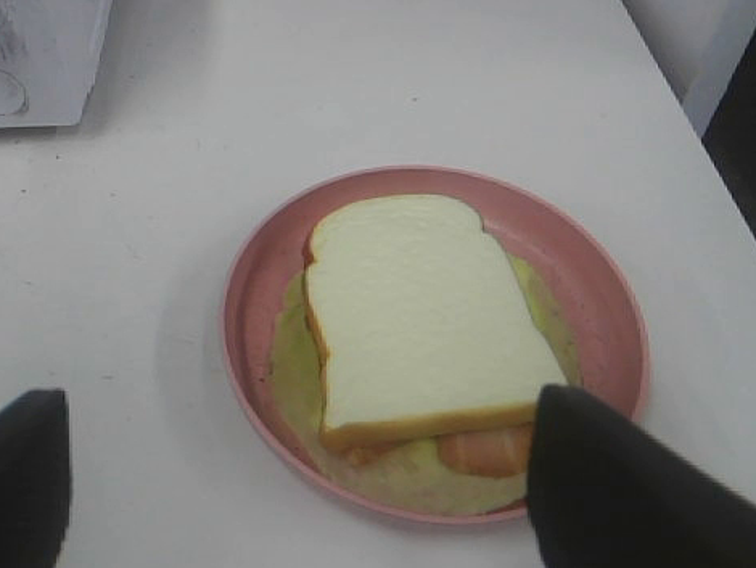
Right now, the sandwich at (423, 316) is 10.3 inches from the gripper tips.
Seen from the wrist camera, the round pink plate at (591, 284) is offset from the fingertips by 6.4 inches right.
